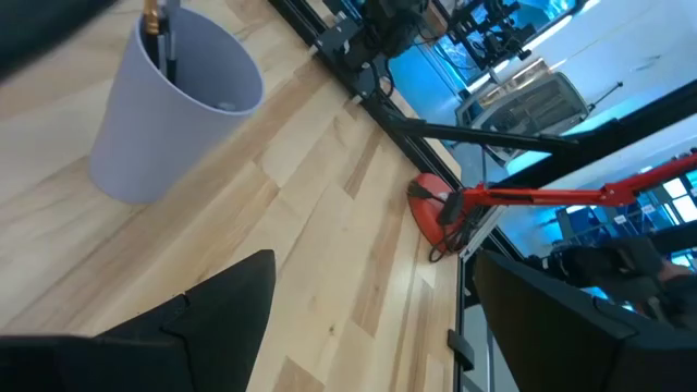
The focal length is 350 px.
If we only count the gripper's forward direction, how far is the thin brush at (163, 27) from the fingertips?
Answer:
0.12 metres in the pointing direction.
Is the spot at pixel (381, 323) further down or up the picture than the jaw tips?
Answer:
In the picture, the spot at pixel (381, 323) appears further down.
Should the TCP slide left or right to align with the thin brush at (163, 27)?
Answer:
Left, that's it.
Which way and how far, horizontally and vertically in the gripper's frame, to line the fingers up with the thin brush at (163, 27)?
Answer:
You'd move 0.12 metres left and 0.08 metres up.
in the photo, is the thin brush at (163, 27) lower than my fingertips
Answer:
No.
